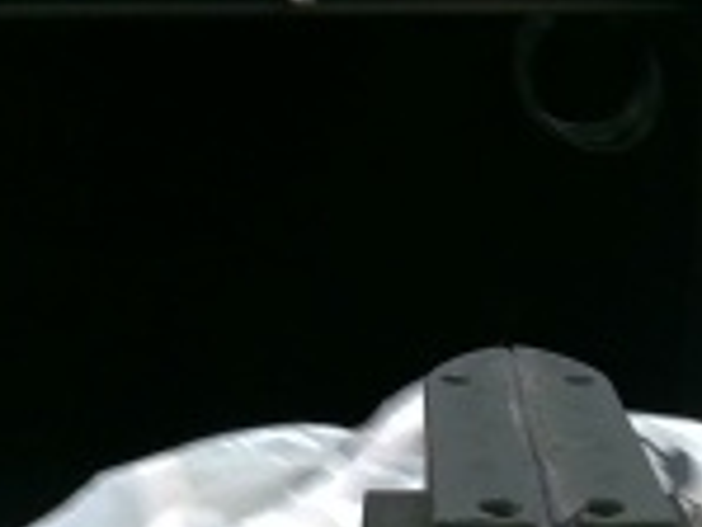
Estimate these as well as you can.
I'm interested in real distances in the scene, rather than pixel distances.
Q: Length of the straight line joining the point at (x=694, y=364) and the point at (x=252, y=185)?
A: It's about 0.8 meters.
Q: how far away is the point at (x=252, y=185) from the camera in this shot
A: Looks like 1.4 meters.
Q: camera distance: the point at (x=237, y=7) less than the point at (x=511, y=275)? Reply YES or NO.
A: YES
